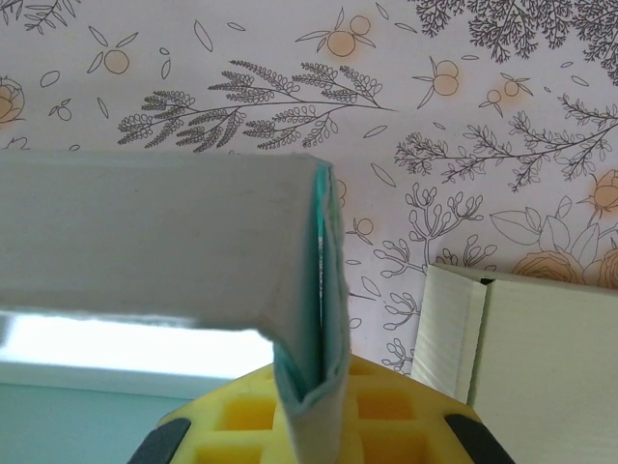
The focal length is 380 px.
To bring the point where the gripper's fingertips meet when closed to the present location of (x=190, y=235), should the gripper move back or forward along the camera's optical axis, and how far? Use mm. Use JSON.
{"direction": "back", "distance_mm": 29}

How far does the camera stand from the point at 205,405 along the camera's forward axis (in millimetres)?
67

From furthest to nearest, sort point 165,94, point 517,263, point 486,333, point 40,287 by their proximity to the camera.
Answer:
1. point 517,263
2. point 165,94
3. point 486,333
4. point 40,287

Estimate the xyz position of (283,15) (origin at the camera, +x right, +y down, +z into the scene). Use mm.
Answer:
(-12, -88, 152)

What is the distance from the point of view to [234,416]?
0.225ft

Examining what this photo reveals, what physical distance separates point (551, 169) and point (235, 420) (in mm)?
170

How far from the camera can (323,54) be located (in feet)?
0.508

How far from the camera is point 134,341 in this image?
0.134m

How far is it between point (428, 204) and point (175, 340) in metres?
0.115

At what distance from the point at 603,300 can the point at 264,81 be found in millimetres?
148

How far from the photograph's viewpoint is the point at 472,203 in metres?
0.165

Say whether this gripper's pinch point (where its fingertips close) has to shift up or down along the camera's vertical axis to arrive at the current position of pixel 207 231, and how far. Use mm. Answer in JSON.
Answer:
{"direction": "up", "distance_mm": 36}

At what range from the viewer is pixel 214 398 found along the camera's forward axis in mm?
70

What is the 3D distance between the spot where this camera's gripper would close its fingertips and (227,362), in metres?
0.057

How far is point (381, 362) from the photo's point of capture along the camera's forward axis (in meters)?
0.165

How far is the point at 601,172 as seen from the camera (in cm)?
17.1

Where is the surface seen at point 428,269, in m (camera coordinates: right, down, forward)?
(0.050, 0.016, 0.161)

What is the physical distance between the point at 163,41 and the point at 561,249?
194 mm

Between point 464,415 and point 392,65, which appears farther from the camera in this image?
point 392,65

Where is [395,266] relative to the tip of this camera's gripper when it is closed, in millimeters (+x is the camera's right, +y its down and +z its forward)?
(35, -21, 69)

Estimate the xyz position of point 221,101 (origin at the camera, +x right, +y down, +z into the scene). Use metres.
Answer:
(-0.036, -0.053, 0.151)

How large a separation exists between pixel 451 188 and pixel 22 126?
17.5 centimetres

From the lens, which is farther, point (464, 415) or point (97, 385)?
point (97, 385)

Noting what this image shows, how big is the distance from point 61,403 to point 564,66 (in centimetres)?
24.9

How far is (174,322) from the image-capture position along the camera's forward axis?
0.152 feet

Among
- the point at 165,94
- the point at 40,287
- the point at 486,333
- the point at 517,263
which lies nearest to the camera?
the point at 40,287
